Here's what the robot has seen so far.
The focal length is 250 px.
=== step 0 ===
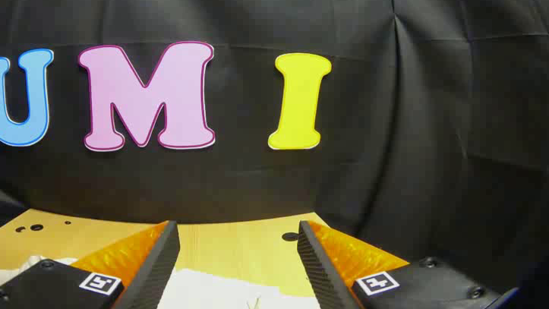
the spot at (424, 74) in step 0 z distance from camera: 72 centimetres
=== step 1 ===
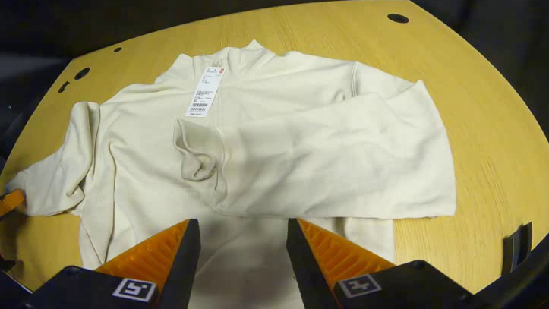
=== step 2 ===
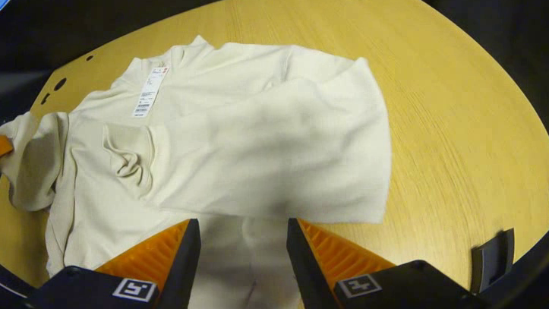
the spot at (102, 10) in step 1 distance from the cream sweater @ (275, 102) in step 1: 59 centimetres
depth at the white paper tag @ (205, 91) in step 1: 38 centimetres
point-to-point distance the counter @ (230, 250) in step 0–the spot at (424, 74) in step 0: 91 centimetres
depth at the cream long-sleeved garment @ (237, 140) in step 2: 28 centimetres
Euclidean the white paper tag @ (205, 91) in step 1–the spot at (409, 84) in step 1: 34 centimetres
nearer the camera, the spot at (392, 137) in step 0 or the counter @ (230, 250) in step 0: the counter @ (230, 250) in step 0
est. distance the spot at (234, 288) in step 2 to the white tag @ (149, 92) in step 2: 37 centimetres
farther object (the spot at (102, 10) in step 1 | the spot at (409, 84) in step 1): the spot at (102, 10) in step 1
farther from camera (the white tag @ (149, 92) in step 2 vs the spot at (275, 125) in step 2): the white tag @ (149, 92) in step 2
